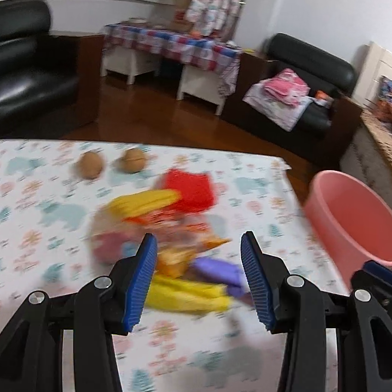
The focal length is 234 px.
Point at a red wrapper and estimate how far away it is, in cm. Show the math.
Position in the image: (188, 188)
Edge pixels: (159, 187), (216, 197)
Span in the image = sqrt((216 - 159)^2 + (197 - 187)^2) = 58 px
Real span: about 6.8 cm
Depth = focal length * real span / span in the image = 234 * 6.8 / 58 = 27.4 cm
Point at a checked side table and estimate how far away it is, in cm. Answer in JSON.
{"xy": [173, 45], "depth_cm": 153.3}
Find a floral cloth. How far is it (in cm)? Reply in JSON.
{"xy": [13, 226], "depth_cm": 19.9}
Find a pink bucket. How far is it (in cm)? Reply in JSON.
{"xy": [357, 222], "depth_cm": 41.5}
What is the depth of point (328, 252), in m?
0.285
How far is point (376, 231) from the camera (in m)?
0.370
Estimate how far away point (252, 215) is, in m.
0.313
